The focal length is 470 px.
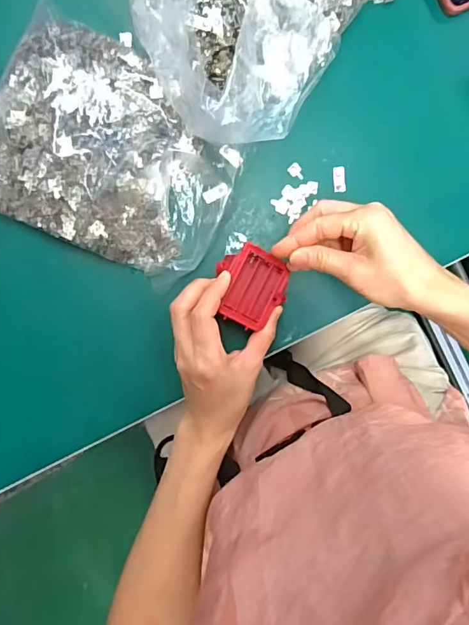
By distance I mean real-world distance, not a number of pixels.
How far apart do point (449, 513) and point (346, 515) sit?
0.194 feet

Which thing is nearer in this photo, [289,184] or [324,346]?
[289,184]

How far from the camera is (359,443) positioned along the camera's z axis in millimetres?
343

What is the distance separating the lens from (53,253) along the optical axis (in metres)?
0.440

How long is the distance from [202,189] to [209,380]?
17.6 centimetres

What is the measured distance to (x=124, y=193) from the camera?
1.353 ft

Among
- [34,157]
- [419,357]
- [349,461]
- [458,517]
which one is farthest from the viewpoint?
[419,357]

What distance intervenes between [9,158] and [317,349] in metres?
0.378

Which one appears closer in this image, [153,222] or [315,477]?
[315,477]

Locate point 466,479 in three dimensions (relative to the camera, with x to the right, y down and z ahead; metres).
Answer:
(0.131, 0.094, 0.266)

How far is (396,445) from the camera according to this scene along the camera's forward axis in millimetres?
315

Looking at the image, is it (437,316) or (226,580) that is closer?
(226,580)

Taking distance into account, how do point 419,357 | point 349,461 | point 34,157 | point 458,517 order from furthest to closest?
point 419,357 > point 34,157 > point 349,461 > point 458,517

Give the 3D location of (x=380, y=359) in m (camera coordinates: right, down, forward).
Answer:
(0.150, 0.047, 0.480)

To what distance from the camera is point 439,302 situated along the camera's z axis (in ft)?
1.110

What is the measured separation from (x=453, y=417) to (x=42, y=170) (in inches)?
17.69

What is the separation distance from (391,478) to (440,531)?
0.046 meters

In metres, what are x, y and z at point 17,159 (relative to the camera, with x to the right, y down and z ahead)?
(-0.176, -0.125, 0.380)

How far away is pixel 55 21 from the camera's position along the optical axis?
0.389 meters

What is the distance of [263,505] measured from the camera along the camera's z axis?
32.8cm

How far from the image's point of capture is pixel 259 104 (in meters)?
0.388

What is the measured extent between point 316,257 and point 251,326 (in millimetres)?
83

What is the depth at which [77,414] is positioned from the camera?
0.463 metres
